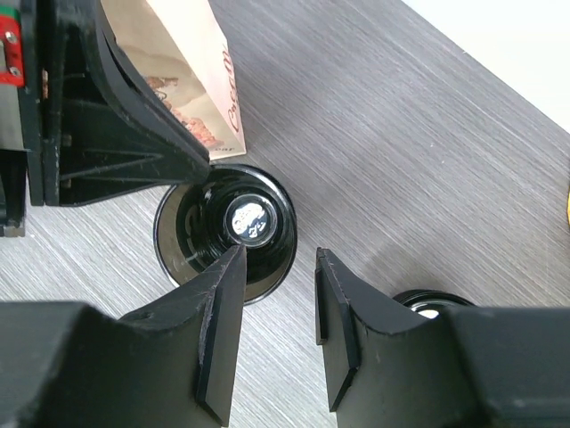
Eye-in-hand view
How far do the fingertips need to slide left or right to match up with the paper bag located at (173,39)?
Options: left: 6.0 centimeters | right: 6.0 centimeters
left: 6.0 centimeters
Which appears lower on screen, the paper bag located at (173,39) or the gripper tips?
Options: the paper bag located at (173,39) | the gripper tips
the gripper tips
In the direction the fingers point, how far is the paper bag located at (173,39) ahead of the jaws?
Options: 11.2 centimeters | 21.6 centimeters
11.2 centimeters
